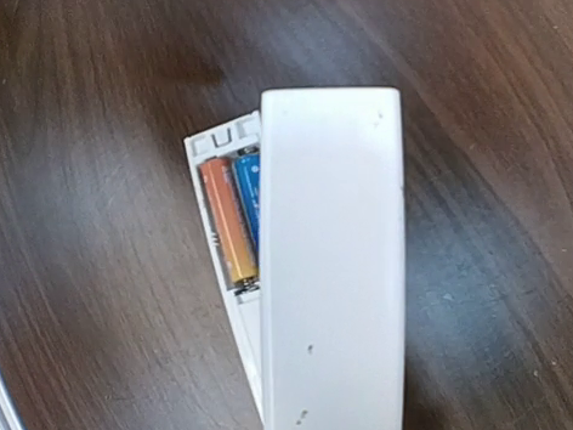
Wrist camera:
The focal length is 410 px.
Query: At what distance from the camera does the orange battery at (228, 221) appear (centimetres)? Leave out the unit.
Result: 13.7
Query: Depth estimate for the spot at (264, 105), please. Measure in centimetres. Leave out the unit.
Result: 8.3
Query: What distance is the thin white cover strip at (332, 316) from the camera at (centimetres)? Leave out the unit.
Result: 7.6
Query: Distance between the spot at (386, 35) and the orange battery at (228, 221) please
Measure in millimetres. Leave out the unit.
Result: 100
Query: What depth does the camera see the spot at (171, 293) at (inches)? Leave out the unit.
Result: 6.4
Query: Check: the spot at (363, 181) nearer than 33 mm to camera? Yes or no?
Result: no
